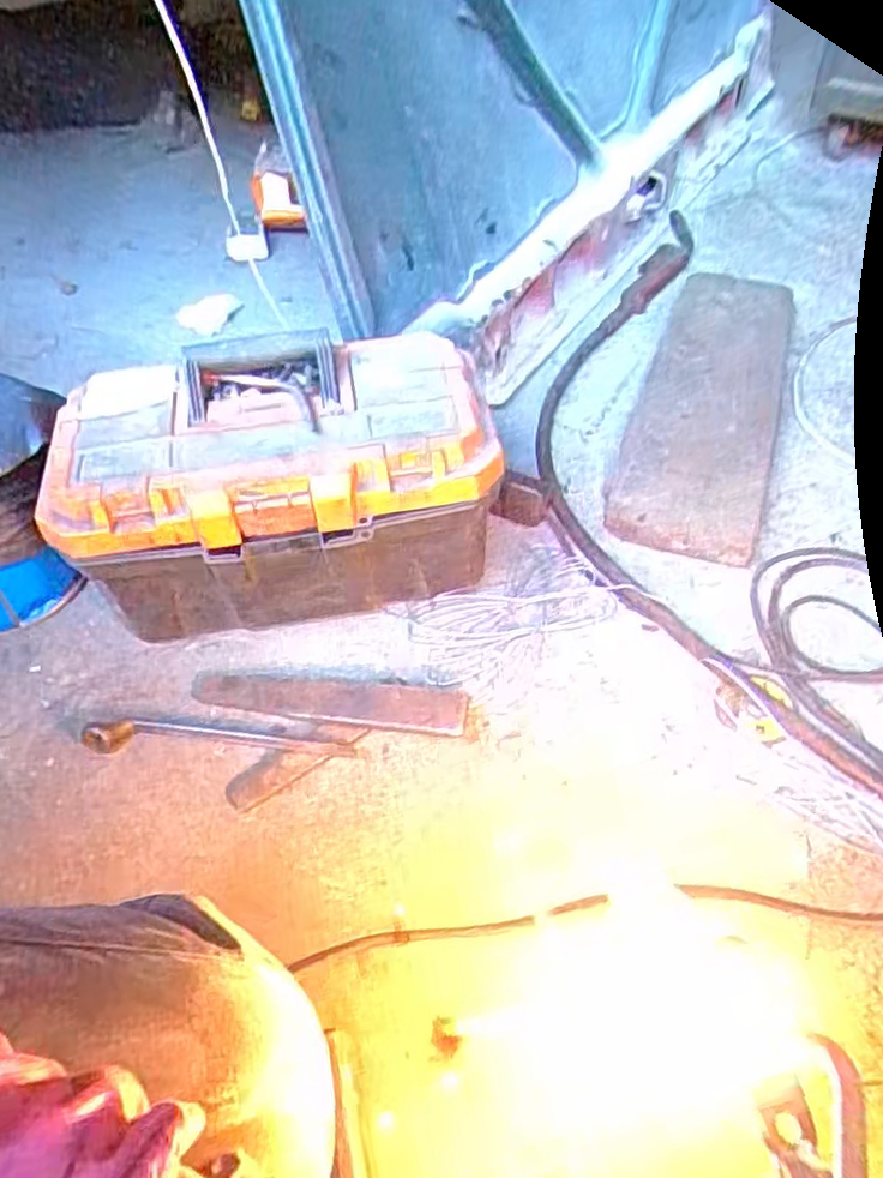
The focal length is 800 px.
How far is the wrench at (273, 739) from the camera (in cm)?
71.1
